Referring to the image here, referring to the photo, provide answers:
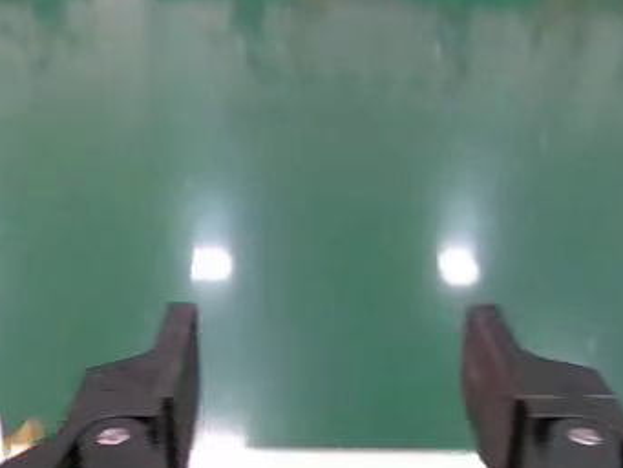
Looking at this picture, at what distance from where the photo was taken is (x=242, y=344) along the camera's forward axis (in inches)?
65.30

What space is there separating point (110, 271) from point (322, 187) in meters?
0.644

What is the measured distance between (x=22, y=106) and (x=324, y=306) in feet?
4.262

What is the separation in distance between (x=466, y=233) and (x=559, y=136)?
2.137 feet

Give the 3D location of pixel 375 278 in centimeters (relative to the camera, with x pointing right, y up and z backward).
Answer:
(14.7, -10.8, -187.0)

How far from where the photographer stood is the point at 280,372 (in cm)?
159.6

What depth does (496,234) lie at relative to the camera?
2044 millimetres

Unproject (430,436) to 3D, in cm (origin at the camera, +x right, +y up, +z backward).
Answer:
(22.1, -38.0, -147.3)

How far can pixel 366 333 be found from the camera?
171.2 cm

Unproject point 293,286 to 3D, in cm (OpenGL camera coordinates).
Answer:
(-4.4, -12.3, -183.7)

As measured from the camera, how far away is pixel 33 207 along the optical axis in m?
2.049

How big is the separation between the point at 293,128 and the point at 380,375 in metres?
1.070

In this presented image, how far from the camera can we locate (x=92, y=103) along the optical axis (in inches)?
99.88

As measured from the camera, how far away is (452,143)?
2.443 m

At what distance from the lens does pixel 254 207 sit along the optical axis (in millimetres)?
2099

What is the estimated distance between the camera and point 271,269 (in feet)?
6.184

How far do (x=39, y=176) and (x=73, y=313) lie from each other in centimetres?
60.1
